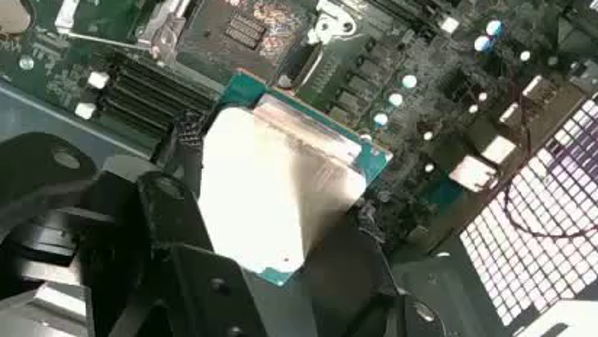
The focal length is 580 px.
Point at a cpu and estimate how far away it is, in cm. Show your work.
Location: (282, 176)
Edges: (203, 145), (332, 219)
Size in pixels = sqrt((332 - 203)^2 + (219 - 145)^2) = 149 px
True size ≈ 3.9 cm
Depth = focal length * true size / size in pixels = 580 * 3.9 / 149 = 15.2 cm
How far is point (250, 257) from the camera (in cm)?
14.8
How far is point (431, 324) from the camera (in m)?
0.118
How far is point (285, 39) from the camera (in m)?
0.307
